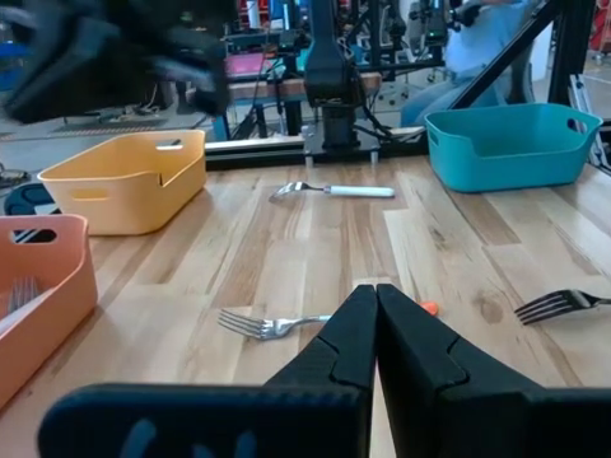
In this photo, of the spot at pixel (579, 188) and the spot at pixel (164, 112), the more distant one is the spot at pixel (164, 112).
In this image, the depth of the spot at pixel (357, 303) is roughly ninety millimetres.
The distance of the spot at pixel (164, 112) from the spot at pixel (317, 126) is about four thousand nine hundred forty-eight millimetres.
The depth offset of the spot at pixel (191, 174) relative to the spot at pixel (409, 255) is one hundred seventy-seven millimetres.
Between the spot at pixel (332, 51) and the spot at pixel (317, 126), the greater distance from the camera belongs to the spot at pixel (317, 126).
